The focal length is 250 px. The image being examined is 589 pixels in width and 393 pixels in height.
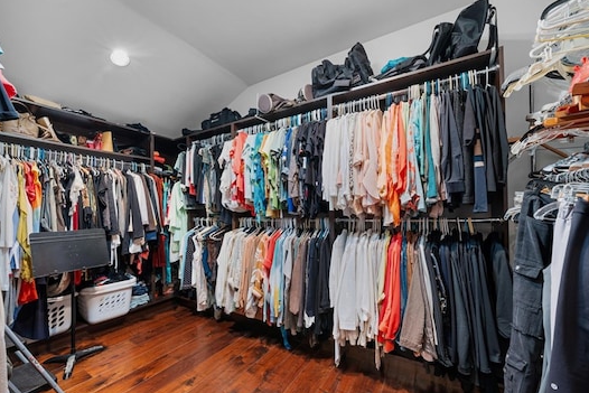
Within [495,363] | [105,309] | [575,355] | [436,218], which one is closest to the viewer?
[575,355]

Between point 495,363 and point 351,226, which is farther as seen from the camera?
point 351,226

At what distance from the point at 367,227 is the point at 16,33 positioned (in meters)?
3.03

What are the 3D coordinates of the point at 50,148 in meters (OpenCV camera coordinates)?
(-2.28, -0.44, 2.22)

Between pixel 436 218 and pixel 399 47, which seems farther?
pixel 399 47

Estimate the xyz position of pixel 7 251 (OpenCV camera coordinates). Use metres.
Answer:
(-2.03, 0.39, 1.63)

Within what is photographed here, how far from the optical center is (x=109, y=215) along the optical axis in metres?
2.23

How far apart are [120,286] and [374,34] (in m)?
3.30

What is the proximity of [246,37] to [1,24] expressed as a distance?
1.73m

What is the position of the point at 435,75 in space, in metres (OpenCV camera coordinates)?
(0.93, -0.80, 1.75)

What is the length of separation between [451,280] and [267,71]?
8.47ft

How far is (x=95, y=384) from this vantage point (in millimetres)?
1539

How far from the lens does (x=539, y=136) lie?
1079 mm

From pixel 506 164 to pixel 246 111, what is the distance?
2605 mm

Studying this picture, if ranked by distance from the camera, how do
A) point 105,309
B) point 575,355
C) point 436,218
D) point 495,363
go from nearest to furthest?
point 575,355
point 495,363
point 436,218
point 105,309

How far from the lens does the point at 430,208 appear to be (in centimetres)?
158

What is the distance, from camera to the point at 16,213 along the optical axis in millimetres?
1734

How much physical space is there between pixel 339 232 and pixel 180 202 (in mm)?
1877

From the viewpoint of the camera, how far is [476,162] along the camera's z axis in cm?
140

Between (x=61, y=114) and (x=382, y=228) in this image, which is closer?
(x=382, y=228)

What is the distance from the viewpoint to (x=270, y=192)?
2.03 m

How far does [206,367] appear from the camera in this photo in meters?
1.73

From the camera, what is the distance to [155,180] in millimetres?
2779
